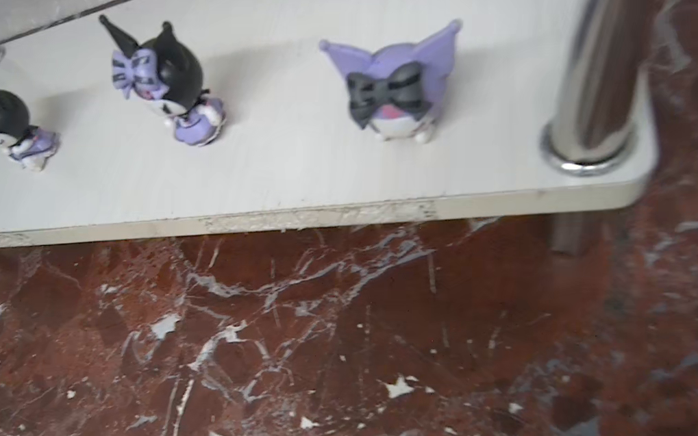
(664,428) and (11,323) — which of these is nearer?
(664,428)

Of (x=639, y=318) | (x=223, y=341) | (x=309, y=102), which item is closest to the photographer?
(x=639, y=318)

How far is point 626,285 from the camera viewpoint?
0.720 ft

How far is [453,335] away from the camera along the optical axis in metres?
0.230

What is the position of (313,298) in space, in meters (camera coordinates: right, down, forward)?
(-0.022, 0.045, 0.263)

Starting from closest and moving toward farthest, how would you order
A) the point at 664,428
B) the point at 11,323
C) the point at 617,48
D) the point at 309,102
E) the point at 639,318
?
the point at 617,48
the point at 664,428
the point at 639,318
the point at 309,102
the point at 11,323

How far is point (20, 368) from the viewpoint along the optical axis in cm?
30.5

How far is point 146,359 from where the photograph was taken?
276 millimetres

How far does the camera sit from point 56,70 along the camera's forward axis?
1.182 feet

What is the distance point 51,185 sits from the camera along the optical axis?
28.8cm

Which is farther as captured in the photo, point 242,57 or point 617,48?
point 242,57

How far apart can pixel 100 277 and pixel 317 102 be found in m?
0.210

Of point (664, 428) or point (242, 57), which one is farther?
point (242, 57)

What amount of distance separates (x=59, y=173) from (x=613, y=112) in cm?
30.3

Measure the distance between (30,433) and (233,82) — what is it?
0.251m

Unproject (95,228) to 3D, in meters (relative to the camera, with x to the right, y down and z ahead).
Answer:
(-0.149, 0.006, 0.258)

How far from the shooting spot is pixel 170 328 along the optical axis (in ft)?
0.929

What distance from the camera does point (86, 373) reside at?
28.5 centimetres

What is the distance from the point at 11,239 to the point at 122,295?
0.077 metres

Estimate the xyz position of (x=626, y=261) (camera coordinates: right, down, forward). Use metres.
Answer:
(0.125, 0.020, 0.225)

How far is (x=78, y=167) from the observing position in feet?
0.940

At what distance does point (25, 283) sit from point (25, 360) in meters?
0.068

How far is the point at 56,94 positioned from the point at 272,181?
22.8 centimetres
